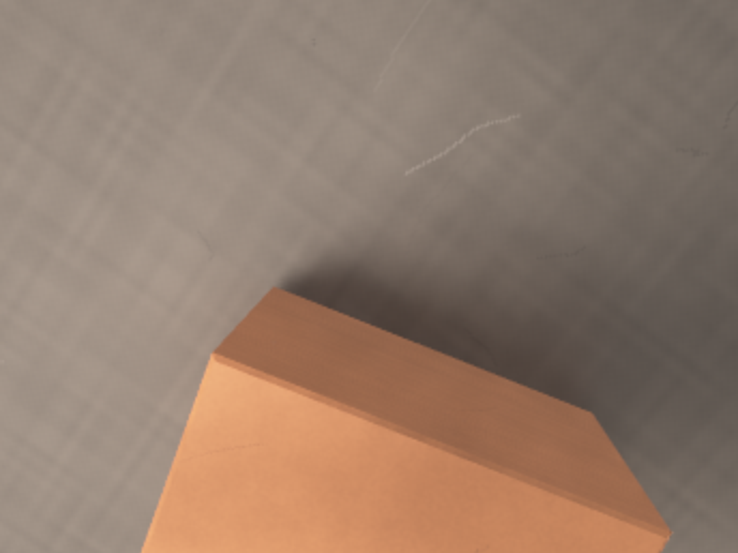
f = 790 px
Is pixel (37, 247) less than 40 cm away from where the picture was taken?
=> yep
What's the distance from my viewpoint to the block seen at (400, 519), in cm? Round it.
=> 11 cm from the camera.
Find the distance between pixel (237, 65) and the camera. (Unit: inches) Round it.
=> That's 6 in.
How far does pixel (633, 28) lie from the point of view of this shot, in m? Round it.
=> Roughly 0.15 m.
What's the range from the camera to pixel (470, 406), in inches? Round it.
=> It's 5 in away.
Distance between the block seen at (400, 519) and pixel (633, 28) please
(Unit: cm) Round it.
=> Estimated: 10 cm.
